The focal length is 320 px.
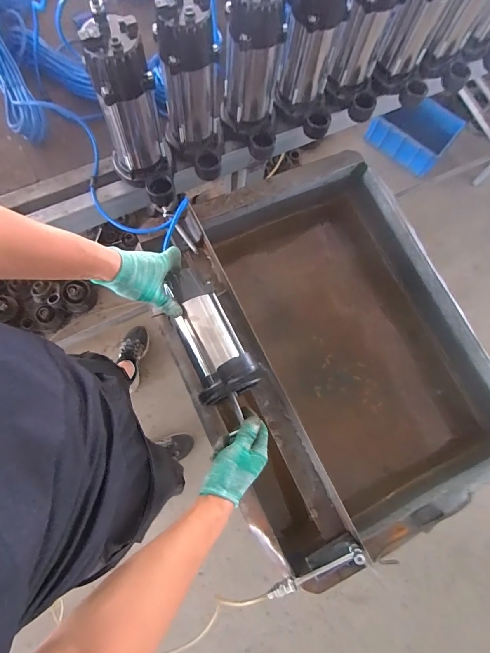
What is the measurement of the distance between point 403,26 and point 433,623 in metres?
1.792

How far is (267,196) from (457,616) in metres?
1.605

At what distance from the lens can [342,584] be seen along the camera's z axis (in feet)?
3.846

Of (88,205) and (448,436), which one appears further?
(448,436)

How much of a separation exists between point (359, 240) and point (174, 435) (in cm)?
96.7

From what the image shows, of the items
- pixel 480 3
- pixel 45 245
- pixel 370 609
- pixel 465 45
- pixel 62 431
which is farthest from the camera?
pixel 370 609

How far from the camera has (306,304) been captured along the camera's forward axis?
0.924 m

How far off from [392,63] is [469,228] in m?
1.227

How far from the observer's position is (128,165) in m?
0.670

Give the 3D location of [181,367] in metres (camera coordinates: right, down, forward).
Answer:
(-0.124, 0.086, 0.605)

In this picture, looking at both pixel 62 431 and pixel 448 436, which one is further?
pixel 448 436

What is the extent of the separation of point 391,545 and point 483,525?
1.183 meters

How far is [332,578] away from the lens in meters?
0.510

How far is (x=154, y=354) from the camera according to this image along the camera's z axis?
4.921 ft

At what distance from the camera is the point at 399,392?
2.608 ft

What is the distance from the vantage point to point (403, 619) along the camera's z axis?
3.623 feet

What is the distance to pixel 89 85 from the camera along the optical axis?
760mm

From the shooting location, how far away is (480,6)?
30.38 inches

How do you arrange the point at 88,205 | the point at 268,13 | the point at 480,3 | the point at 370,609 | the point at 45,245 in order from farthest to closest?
the point at 370,609 → the point at 480,3 → the point at 88,205 → the point at 268,13 → the point at 45,245

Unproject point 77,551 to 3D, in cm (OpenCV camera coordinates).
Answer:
(-17.6, 23.7, 30.2)

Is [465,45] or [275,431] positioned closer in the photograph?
[275,431]

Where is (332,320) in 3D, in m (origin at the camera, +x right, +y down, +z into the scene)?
(0.234, -0.003, 0.893)

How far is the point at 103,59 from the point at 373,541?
34.35 inches
